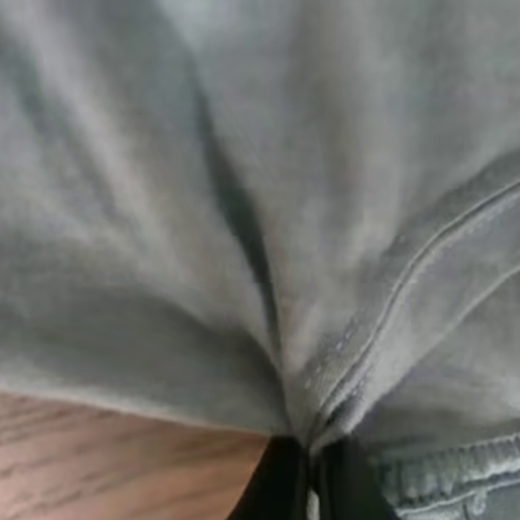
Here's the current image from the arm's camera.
1. How far is the fabric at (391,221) laterally from where the fingertips are? Answer in cm. Answer in JSON. Positive means right.
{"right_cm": 1.5}
2. To aim the TCP right at the fabric, is that up or down in the image? Answer in JSON.
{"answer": "up"}
3. Ignoring left-right and up-down, how far ahead of the fingers along the gripper's axis is the fabric? Answer in cm. Answer in JSON.
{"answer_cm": 1.8}
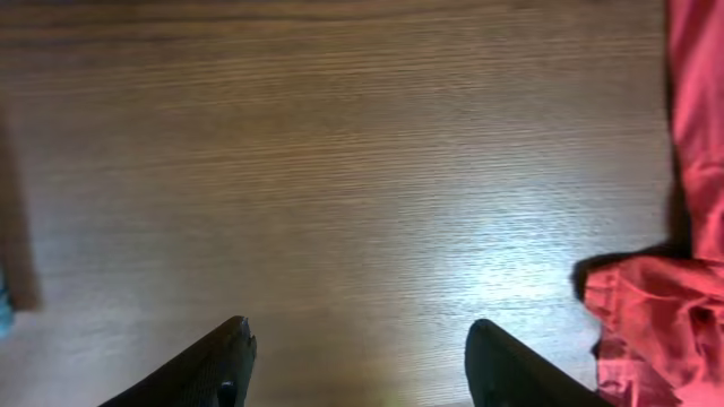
4. How far is the fabric at (654,295) laterally from where the fingertips are? Answer in cm. Answer in JSON. Positive means right.
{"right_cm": 19.3}
5. Ignoring left-right and up-down, how far ahead of the fingers along the gripper's axis is the fabric at (654,295)? Answer in cm. Answer in JSON.
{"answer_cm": 12.1}
